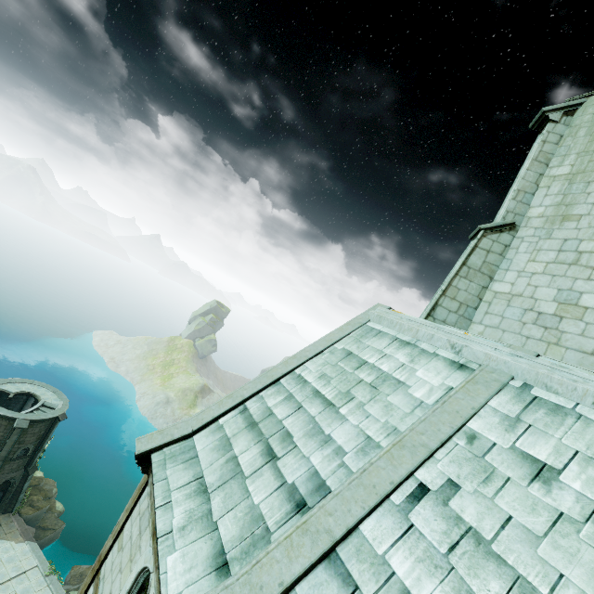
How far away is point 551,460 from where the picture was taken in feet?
13.6

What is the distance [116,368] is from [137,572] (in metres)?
82.8

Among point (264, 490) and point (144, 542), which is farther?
point (144, 542)

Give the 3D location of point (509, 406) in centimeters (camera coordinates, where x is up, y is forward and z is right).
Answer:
(-187, 506, 361)

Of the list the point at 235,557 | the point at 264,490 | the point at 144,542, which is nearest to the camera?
the point at 235,557

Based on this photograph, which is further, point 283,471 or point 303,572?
point 283,471

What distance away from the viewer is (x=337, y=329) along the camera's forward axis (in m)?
9.02

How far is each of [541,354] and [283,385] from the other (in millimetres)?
6250

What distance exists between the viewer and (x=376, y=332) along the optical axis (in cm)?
829

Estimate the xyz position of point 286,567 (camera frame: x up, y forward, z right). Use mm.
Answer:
(-3619, 3973, -143)

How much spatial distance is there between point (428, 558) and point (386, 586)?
61cm

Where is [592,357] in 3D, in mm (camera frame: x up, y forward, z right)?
(-1302, 6363, 6333)

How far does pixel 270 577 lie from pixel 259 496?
1271mm

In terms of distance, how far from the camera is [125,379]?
73562mm

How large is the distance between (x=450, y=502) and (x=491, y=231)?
7.79m

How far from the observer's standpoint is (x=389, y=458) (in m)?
4.87

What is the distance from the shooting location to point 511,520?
3723mm

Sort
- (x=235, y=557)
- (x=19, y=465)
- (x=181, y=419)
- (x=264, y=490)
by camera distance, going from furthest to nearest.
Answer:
(x=181, y=419) → (x=19, y=465) → (x=264, y=490) → (x=235, y=557)

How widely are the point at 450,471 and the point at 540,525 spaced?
3.57 ft

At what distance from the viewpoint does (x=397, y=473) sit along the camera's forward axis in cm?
461

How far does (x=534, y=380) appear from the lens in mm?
5289

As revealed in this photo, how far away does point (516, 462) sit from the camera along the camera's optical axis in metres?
4.28

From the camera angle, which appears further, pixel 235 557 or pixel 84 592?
pixel 84 592
